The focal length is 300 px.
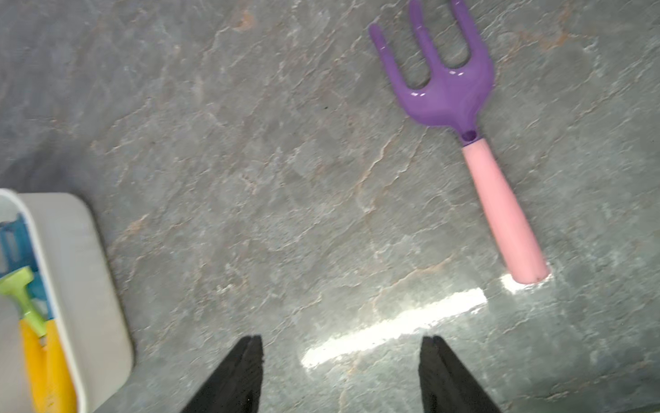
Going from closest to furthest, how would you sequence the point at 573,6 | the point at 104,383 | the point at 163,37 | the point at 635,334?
the point at 573,6 → the point at 635,334 → the point at 163,37 → the point at 104,383

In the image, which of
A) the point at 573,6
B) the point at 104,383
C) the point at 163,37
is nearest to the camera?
the point at 573,6

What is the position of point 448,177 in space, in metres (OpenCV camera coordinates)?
(0.095, -0.022, 0.242)

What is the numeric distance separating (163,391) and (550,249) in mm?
413

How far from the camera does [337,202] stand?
27.1 centimetres

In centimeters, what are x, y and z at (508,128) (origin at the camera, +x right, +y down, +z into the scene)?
(13.6, -5.6, 22.5)

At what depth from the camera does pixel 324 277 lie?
285 millimetres

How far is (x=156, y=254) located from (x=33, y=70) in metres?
0.253

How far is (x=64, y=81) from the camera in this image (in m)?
0.343

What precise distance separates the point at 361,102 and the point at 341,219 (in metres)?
0.096

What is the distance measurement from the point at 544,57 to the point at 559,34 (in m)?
0.017

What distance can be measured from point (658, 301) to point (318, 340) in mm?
262

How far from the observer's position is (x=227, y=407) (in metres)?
0.073

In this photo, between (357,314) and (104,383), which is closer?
(357,314)

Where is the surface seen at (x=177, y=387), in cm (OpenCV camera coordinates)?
(-16.8, 18.6, 35.5)

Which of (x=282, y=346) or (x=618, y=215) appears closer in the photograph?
(x=618, y=215)

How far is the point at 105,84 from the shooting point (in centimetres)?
32.7

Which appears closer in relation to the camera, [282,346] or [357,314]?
[357,314]

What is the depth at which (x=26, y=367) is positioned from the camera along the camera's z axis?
388 mm

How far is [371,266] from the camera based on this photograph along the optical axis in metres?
0.270

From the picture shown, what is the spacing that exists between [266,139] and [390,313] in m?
0.183

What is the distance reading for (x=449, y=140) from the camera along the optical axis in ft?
0.780

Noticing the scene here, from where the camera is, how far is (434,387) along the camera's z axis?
8.6 cm
